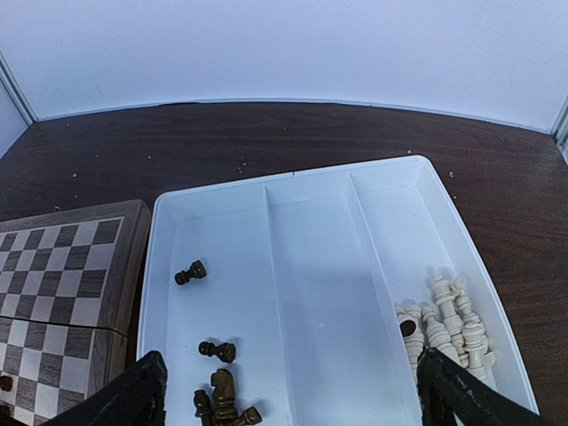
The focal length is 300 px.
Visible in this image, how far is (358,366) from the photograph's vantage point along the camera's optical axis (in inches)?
7.81

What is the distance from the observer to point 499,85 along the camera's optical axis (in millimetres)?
359

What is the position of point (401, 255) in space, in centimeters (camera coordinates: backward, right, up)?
(-25.4, 10.1, -4.0)

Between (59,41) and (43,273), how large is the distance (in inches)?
18.68

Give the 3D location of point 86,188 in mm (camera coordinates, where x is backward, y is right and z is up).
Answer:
(-358, -283, 30)

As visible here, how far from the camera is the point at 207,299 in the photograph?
0.244 meters

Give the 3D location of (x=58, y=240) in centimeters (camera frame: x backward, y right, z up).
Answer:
(-27.2, -26.1, -3.4)

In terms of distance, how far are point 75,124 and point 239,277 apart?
1.684ft

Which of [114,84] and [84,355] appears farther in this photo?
[114,84]

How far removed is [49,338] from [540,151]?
644 millimetres

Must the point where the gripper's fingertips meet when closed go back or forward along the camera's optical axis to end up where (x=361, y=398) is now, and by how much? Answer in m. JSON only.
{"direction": "forward", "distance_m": 0.091}

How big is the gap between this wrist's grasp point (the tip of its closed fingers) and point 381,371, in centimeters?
13.8

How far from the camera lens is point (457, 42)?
1.085 feet

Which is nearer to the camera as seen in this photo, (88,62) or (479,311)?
(479,311)

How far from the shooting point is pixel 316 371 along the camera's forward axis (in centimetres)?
20.0

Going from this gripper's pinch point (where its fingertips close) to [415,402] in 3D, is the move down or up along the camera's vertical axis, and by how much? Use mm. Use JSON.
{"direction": "down", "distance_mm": 72}

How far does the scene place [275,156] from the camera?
0.357 m

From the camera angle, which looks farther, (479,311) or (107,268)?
(107,268)

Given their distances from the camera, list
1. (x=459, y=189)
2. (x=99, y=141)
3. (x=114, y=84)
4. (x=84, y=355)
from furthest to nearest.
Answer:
(x=114, y=84) → (x=99, y=141) → (x=459, y=189) → (x=84, y=355)

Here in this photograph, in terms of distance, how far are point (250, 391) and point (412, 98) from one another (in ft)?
1.445

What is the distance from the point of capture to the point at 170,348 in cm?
21.7

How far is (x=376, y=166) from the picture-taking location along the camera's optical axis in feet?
0.916

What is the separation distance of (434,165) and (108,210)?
0.377m

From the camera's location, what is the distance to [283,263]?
26.1 centimetres

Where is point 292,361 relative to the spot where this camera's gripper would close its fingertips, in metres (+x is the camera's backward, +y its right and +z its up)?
(-0.114, 0.001, -0.059)

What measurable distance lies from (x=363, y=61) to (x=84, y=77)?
0.534 m

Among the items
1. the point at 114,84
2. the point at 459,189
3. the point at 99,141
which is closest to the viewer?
the point at 459,189
